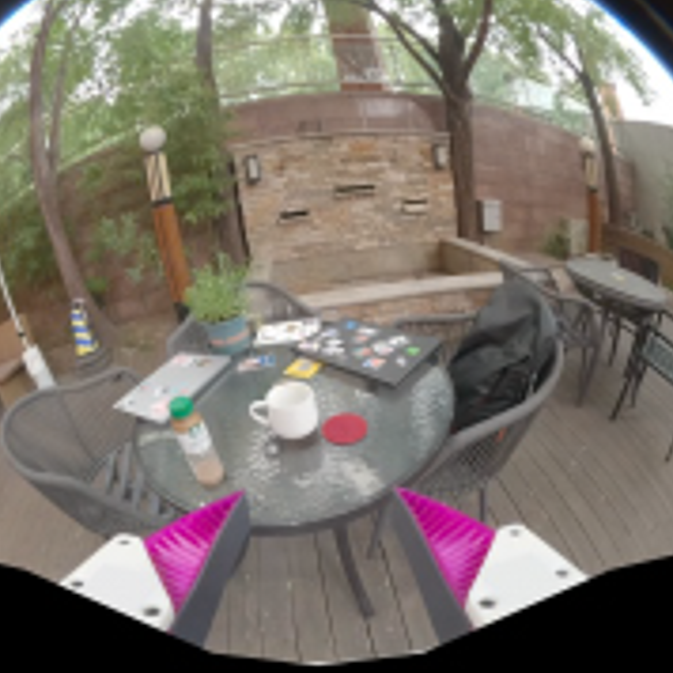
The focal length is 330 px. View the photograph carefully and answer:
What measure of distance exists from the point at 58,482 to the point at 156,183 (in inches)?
96.95

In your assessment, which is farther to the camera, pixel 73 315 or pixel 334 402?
pixel 73 315

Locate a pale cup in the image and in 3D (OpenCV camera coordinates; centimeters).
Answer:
[293, 417], at (-7.9, 14.8, 59.0)

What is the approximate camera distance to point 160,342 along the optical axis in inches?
113.53

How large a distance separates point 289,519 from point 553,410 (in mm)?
1770

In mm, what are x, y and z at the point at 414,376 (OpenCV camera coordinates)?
(189, 93, 784)

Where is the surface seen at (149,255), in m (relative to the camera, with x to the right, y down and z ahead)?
(-1.636, -0.758, 2.536)

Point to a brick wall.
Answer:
(349,190)

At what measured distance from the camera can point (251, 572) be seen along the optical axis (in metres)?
0.959

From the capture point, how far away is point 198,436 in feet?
1.566

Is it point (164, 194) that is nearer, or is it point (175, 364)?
point (175, 364)

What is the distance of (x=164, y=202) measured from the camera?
2293 millimetres

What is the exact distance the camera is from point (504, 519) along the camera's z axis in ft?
3.450

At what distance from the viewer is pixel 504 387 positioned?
774 millimetres

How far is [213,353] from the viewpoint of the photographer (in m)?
0.975

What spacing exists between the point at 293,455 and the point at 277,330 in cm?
59.1

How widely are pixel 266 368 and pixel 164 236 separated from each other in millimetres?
2158

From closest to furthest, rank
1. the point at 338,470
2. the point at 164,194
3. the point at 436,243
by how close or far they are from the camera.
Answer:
1. the point at 338,470
2. the point at 164,194
3. the point at 436,243

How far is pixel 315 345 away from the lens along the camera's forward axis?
36.93 inches

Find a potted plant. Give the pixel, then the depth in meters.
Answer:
[221,304], 0.939 meters

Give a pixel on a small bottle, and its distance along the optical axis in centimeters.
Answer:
[190, 444], 47.4 centimeters

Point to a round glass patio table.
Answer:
[277, 482]
